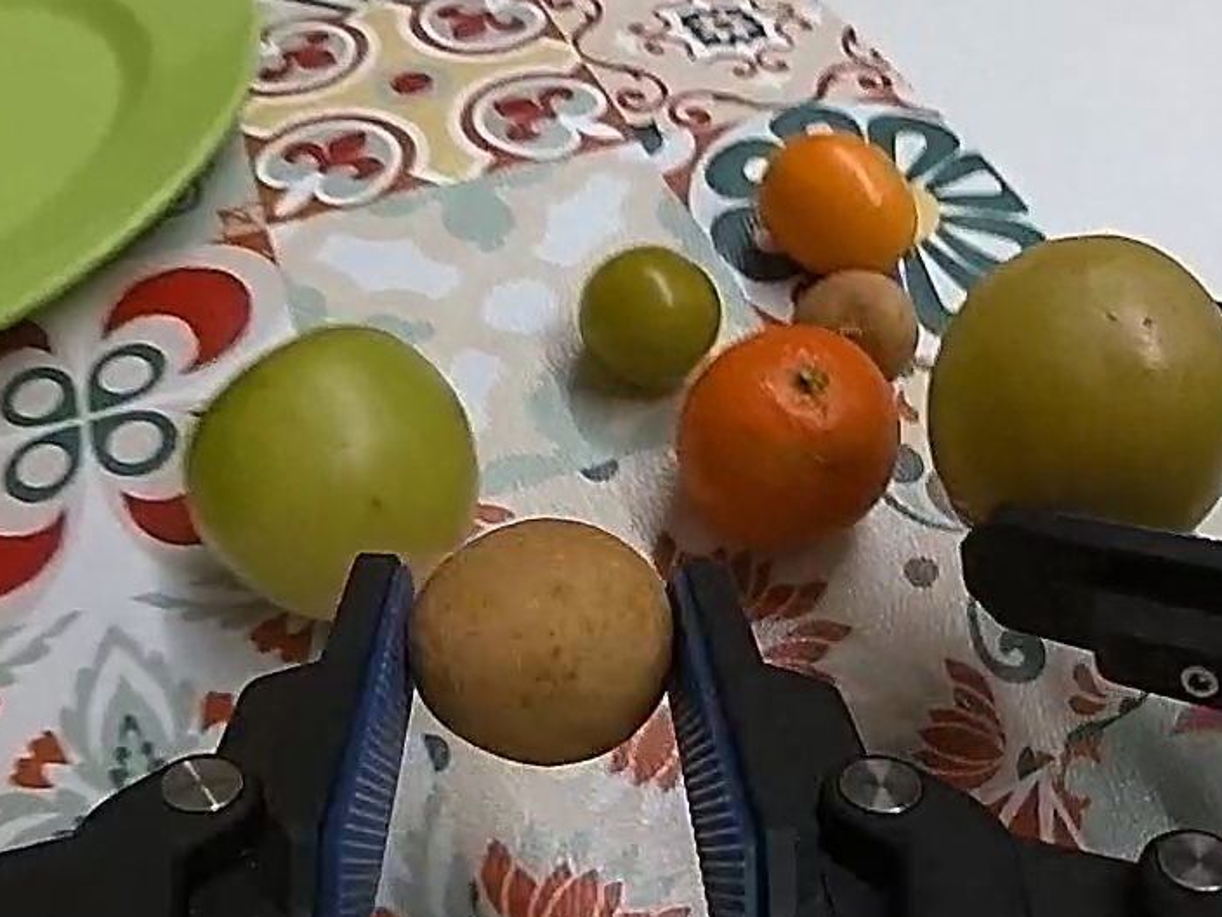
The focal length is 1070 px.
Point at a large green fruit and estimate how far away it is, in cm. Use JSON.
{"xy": [334, 448], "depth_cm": 15.9}
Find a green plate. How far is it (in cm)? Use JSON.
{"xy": [73, 56], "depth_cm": 29.7}
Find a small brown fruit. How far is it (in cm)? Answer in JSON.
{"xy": [863, 306], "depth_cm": 20.8}
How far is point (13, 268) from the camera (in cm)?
22.3
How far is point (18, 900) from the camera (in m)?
0.069
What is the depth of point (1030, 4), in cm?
34.7
